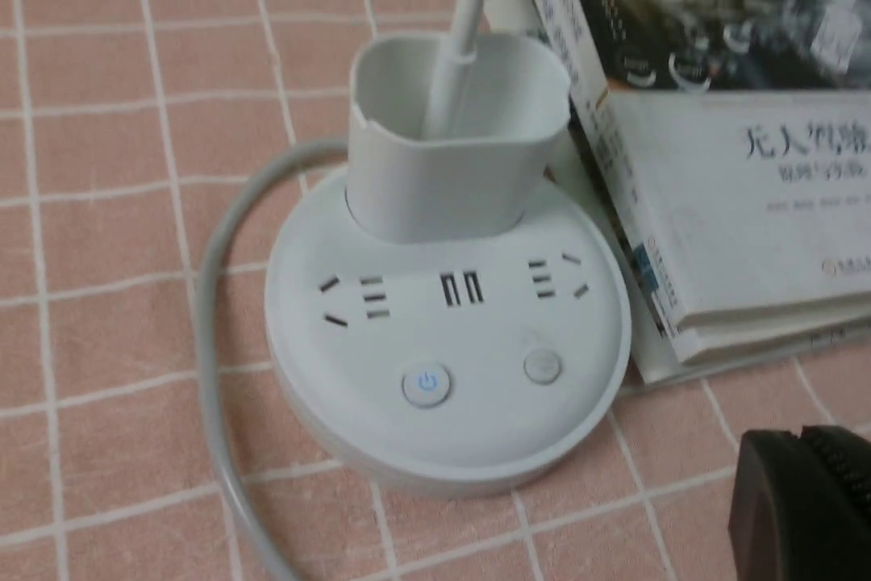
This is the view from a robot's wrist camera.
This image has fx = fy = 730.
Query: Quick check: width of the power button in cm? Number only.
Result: 1.6
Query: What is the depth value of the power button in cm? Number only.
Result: 24.4
